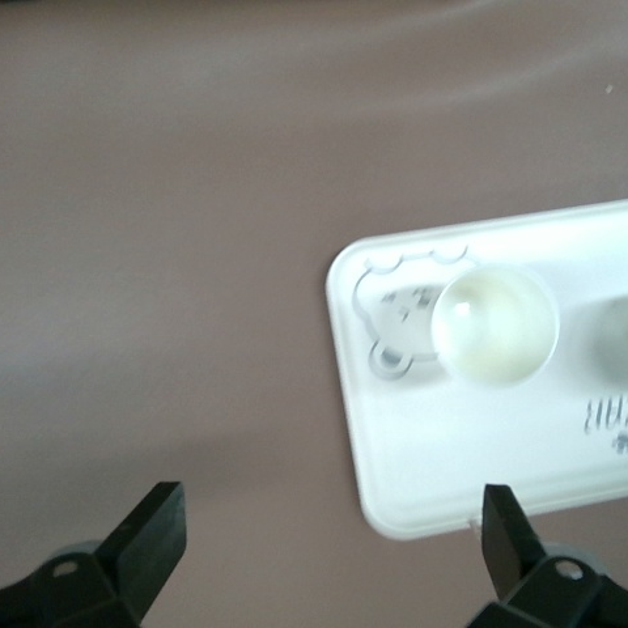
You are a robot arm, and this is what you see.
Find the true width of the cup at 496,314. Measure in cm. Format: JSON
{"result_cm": 8.8}
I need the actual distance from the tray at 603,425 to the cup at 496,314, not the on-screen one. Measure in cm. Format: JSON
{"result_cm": 12.2}
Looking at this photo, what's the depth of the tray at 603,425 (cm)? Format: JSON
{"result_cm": 39.2}
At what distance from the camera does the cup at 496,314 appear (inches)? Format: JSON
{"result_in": 15.1}
